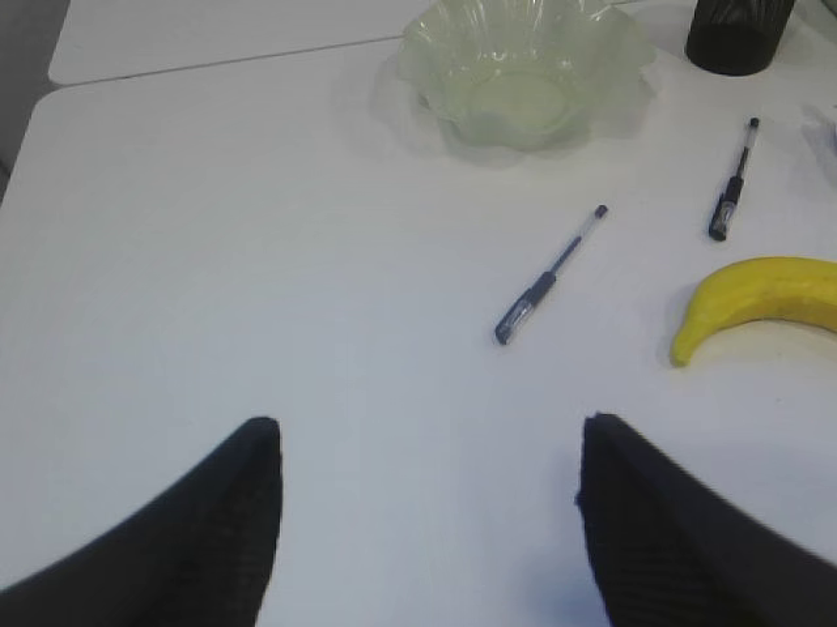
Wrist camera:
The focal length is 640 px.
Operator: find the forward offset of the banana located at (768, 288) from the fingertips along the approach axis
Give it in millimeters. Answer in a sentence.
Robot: Only counting the approach direction, the banana located at (768, 288) is forward of the fingertip plane by 278 millimeters.
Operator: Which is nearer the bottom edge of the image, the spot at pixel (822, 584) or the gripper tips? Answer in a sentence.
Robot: The spot at pixel (822, 584) is nearer the bottom of the image than the gripper tips.
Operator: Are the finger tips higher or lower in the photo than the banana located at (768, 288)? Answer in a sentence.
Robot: The finger tips are lower in the photo.
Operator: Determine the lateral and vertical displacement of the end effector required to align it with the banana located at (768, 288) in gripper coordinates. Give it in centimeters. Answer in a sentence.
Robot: In gripper coordinates, pointing the fingers straight at the banana located at (768, 288) calls for a shift of 21.3 centimeters right and 7.0 centimeters down.
